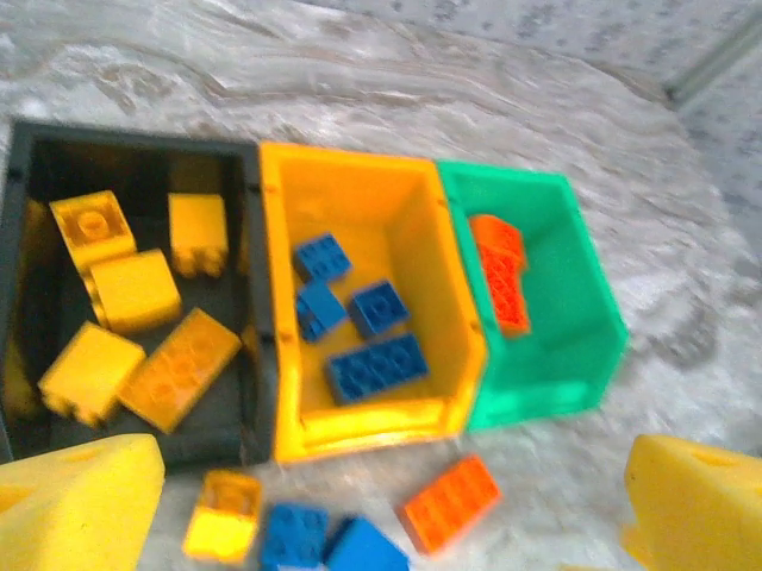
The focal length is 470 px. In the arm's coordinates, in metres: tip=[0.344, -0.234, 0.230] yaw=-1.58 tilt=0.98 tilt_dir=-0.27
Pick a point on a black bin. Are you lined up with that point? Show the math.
Black bin: at (132, 154)
Going straight down, the gripper lands at: (262, 504)
Offset right in the picture ~ -0.100 m
Offset up in the picture ~ 0.170 m
Picture right, in the arm's axes = (cos(yaw), sin(yaw)) = (cos(-1.58), sin(-1.58)) = (-0.009, -1.000)
Picture up, in the arm's axes = (-sin(yaw), cos(yaw)) = (1.000, -0.009)
Move = offset right * picture right + offset up * picture up = -0.100 * (-0.009, -1.000) + 0.170 * (1.000, -0.009) = (0.171, 0.098) m
Goal = tip + move = (0.344, -0.234) + (0.171, 0.098) = (0.515, -0.136) m
Length of the move = sqrt(0.171**2 + 0.098**2) = 0.197 m
Lined up (within 0.02 m)? 0.197 >= 0.02, so no
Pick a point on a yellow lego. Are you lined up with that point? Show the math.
Yellow lego: at (224, 515)
Going straight down, the gripper lands at: (262, 504)
Offset right in the picture ~ -0.019 m
Offset up in the picture ~ -0.006 m
Picture right, in the arm's axes = (cos(yaw), sin(yaw)) = (cos(-1.58), sin(-1.58)) = (-0.009, -1.000)
Picture up, in the arm's axes = (-sin(yaw), cos(yaw)) = (1.000, -0.009)
Move = offset right * picture right + offset up * picture up = -0.019 * (-0.009, -1.000) + (-0.006) * (1.000, -0.009) = (-0.006, 0.019) m
Goal = tip + move = (0.344, -0.234) + (-0.006, 0.019) = (0.338, -0.215) m
Length of the move = sqrt((-0.006)**2 + 0.019**2) = 0.01992 m
Lined up (within 0.02 m)? 0.01992 < 0.02, so yes
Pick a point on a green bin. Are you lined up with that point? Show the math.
Green bin: at (560, 394)
Going straight down, the gripper lands at: (262, 504)
Offset right in the picture ~ 0.194 m
Offset up in the picture ~ 0.075 m
Picture right, in the arm's axes = (cos(yaw), sin(yaw)) = (cos(-1.58), sin(-1.58)) = (-0.009, -1.000)
Picture up, in the arm's axes = (-sin(yaw), cos(yaw)) = (1.000, -0.009)
Move = offset right * picture right + offset up * picture up = 0.194 * (-0.009, -1.000) + 0.075 * (1.000, -0.009) = (0.073, -0.195) m
Goal = tip + move = (0.344, -0.234) + (0.073, -0.195) = (0.417, -0.429) m
Length of the move = sqrt(0.073**2 + (-0.195)**2) = 0.208 m
Lined up (within 0.02 m)? 0.208 >= 0.02, so no
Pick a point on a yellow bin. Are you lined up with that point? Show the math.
Yellow bin: at (358, 167)
Going straight down, the gripper lands at: (262, 504)
Offset right in the picture ~ 0.028 m
Offset up in the picture ~ 0.197 m
Picture right, in the arm's axes = (cos(yaw), sin(yaw)) = (cos(-1.58), sin(-1.58)) = (-0.009, -1.000)
Picture up, in the arm's axes = (-sin(yaw), cos(yaw)) = (1.000, -0.009)
Move = offset right * picture right + offset up * picture up = 0.028 * (-0.009, -1.000) + 0.197 * (1.000, -0.009) = (0.197, -0.030) m
Goal = tip + move = (0.344, -0.234) + (0.197, -0.030) = (0.541, -0.264) m
Length of the move = sqrt(0.197**2 + (-0.030)**2) = 0.199 m
Lined up (within 0.02 m)? 0.199 >= 0.02, so no
